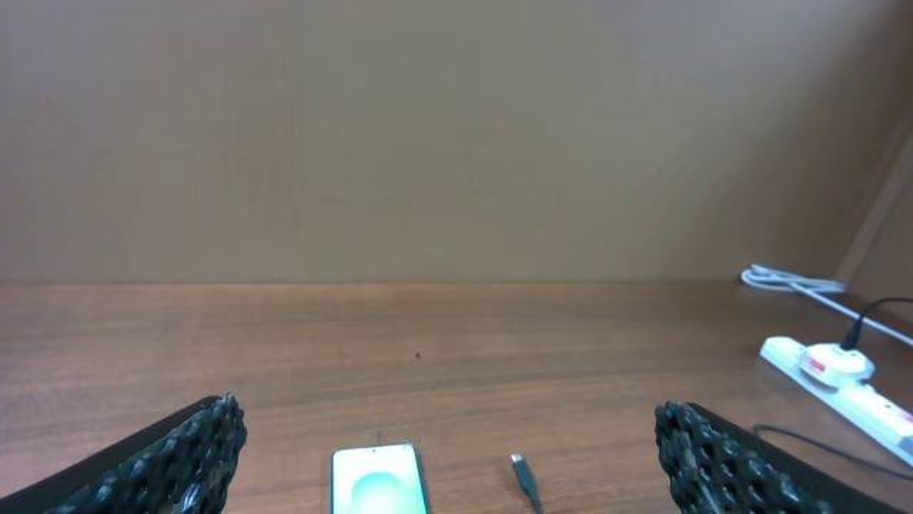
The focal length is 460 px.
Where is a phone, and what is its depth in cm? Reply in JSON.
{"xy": [375, 471], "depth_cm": 36.1}
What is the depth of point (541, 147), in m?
0.636
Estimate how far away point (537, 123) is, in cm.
62.1
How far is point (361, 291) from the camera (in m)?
0.631
